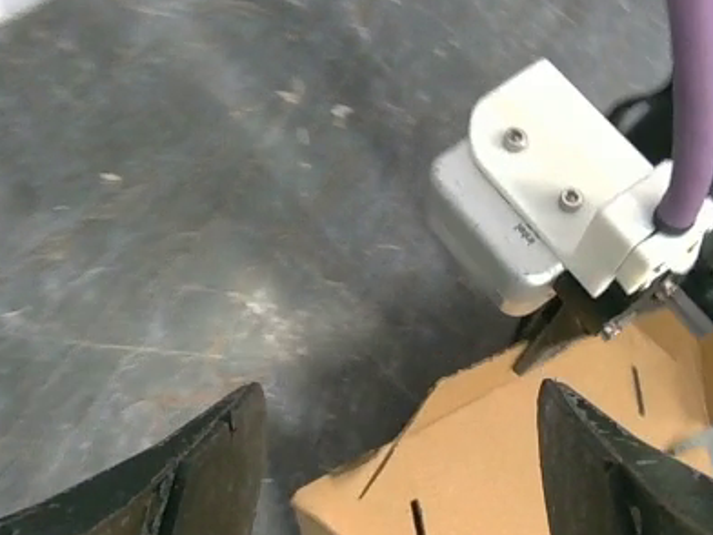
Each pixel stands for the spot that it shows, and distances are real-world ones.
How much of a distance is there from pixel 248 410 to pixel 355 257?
20.5cm

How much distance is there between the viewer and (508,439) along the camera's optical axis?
1.124ft

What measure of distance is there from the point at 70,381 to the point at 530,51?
276 millimetres

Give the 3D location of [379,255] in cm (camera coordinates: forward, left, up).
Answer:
(33.5, -1.1, 0.5)

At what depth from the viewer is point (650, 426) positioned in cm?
39.1

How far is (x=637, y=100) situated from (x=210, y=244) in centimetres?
17.4

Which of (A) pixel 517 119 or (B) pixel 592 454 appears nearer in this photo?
(B) pixel 592 454

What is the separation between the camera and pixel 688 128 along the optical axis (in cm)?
12.1

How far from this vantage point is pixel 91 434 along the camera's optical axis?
277 mm

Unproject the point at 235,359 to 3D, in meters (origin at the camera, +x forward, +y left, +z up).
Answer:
(0.303, 0.050, -0.039)

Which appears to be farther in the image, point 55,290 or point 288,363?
point 288,363

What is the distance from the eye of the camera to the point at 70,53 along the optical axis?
0.920 feet

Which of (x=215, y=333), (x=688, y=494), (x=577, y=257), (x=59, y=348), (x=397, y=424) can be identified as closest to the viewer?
(x=688, y=494)

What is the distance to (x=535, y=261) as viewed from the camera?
0.510 ft

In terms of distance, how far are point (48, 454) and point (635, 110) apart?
0.799 ft

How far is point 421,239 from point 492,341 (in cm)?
6.6

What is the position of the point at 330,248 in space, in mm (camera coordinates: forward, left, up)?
(324, 11, 8)

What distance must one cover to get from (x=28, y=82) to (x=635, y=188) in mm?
226

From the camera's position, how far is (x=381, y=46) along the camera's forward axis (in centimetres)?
34.0

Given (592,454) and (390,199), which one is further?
(390,199)

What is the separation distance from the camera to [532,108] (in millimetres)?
167

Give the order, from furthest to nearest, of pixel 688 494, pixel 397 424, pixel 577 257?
pixel 397 424 → pixel 577 257 → pixel 688 494

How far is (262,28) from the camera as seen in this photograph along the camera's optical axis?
12.40 inches
